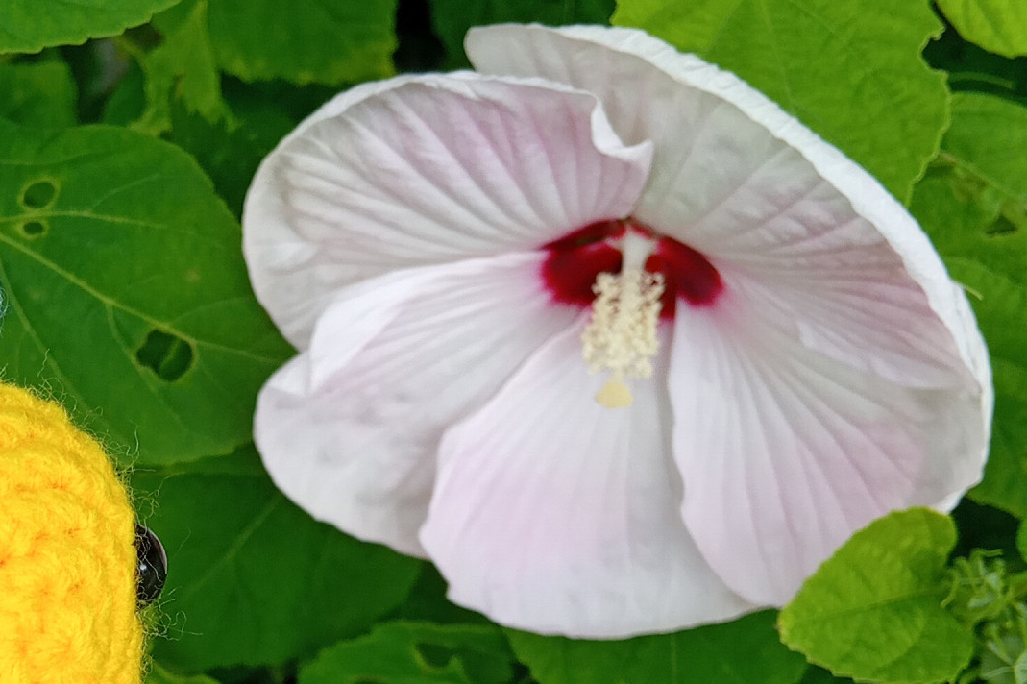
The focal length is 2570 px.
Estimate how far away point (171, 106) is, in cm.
59.7
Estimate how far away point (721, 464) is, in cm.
51.3
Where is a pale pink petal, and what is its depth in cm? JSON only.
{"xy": [768, 199], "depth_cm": 45.2}
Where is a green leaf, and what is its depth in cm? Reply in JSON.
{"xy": [1021, 276], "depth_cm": 49.5}
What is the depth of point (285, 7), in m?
0.59
